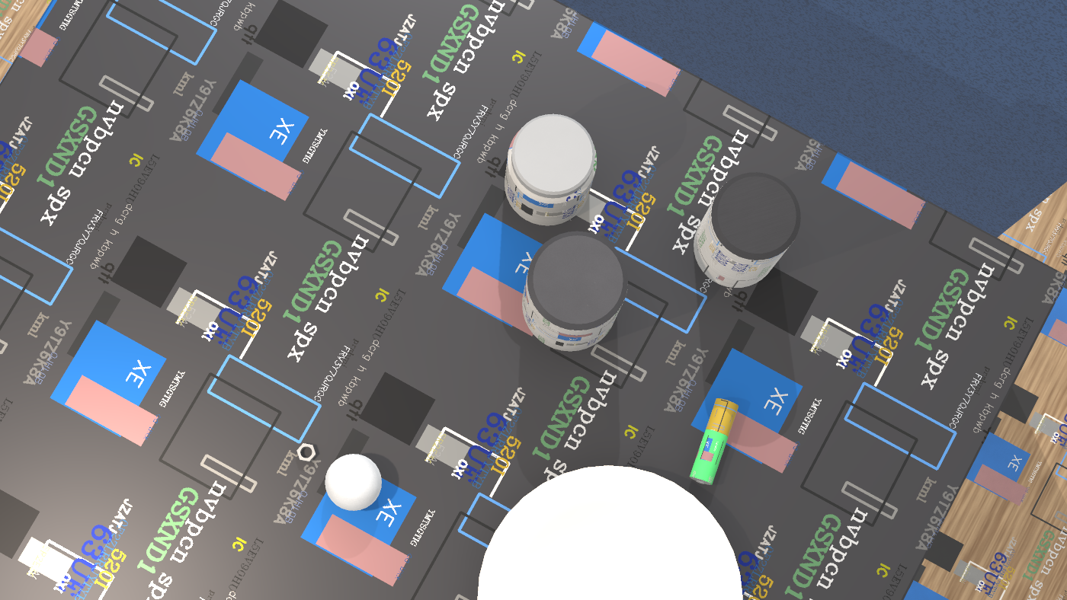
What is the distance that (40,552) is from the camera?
5.408 feet

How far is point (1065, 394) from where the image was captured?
2529 millimetres

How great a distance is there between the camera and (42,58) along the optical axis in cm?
171.5

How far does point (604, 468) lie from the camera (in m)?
1.654

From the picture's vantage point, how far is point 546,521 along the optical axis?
165.7 centimetres

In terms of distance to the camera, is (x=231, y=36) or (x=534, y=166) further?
(x=231, y=36)

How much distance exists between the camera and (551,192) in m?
1.606

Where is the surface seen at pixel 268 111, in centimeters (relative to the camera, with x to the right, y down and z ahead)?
(-20.9, -14.9, 171.5)

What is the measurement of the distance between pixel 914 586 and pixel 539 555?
94.0 cm

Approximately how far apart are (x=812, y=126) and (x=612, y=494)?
749 mm

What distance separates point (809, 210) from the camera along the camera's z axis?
172.0 centimetres

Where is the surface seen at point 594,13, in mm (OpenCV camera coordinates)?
(64, -305, 2317)

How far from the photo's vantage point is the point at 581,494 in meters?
1.658

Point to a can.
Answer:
[746, 229]

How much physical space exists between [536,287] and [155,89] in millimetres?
362

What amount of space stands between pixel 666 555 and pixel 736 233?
10.22 inches

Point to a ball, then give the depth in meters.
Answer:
[353, 482], 1.625 meters
